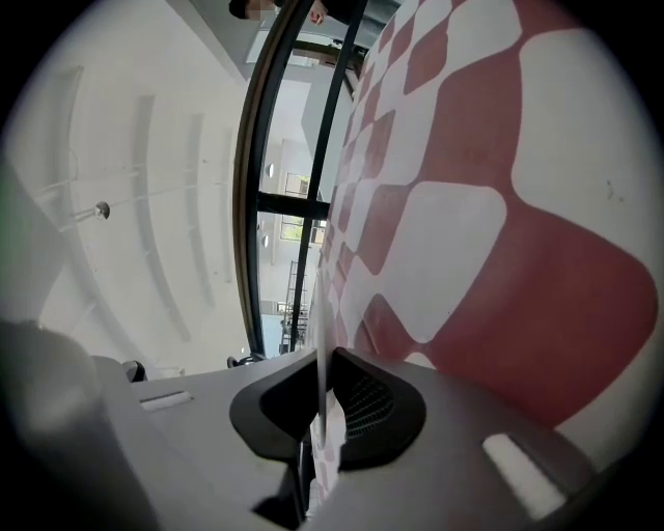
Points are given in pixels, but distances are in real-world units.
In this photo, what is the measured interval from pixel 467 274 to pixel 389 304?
0.066 metres

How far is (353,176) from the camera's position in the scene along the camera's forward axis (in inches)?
9.31

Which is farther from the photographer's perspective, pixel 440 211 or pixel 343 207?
pixel 343 207

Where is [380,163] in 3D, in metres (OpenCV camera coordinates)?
(0.052, -0.114, 0.150)

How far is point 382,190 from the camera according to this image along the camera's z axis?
14.4cm

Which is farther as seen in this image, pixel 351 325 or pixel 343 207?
pixel 343 207

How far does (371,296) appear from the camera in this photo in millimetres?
147

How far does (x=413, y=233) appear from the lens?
100mm

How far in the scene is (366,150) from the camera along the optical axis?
0.189 metres

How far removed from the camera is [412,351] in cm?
8.6

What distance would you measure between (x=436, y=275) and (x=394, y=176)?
97 millimetres

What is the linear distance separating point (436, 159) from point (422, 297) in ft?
0.291

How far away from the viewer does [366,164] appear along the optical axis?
18.7 cm

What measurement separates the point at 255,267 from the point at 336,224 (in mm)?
364

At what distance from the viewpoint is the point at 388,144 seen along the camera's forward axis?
0.439 ft

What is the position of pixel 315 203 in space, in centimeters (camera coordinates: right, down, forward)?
(-5.0, -19.3, 45.5)

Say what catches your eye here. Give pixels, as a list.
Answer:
- plate (319,309)

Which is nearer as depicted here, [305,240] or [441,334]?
[441,334]
